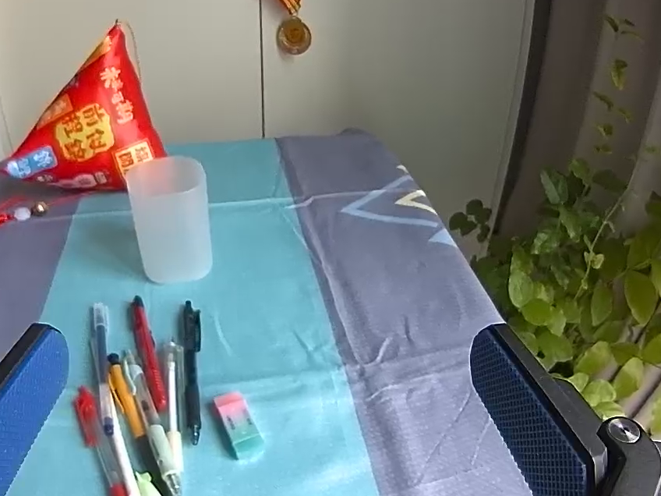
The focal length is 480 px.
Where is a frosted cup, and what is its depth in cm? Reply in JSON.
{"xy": [170, 220], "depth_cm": 39.2}
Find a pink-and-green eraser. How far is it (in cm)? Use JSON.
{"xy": [238, 426], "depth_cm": 28.6}
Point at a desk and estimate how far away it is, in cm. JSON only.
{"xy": [353, 278], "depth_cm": 43.1}
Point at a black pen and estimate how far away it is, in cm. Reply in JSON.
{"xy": [191, 372], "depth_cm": 33.1}
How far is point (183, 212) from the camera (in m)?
0.392
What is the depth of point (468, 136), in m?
0.944
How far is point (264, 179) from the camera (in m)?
0.589
